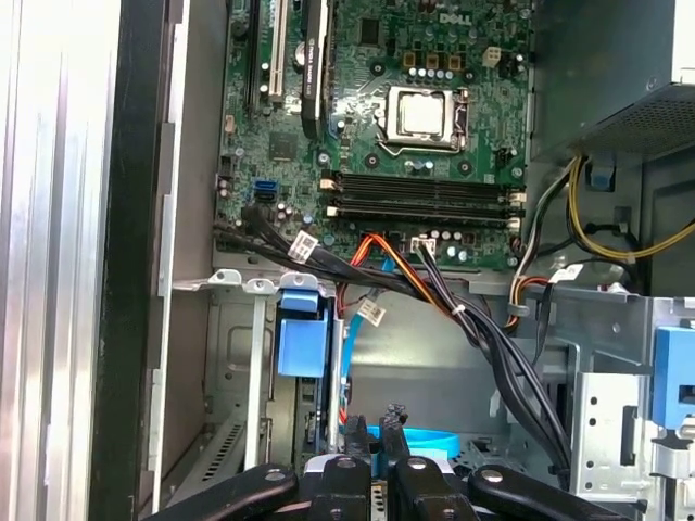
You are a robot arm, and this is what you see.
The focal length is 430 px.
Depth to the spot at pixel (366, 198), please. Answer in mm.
Looks like 335 millimeters.
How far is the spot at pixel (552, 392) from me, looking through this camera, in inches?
Its depth is about 14.0 inches.
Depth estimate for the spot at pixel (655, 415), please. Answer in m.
The spot at pixel (655, 415) sits about 0.199 meters away.
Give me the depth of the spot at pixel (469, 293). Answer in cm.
About 35.9 centimeters from the camera.
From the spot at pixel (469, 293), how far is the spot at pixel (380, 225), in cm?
My estimate is 9.6 centimeters.
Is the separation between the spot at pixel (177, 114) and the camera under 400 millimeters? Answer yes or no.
yes
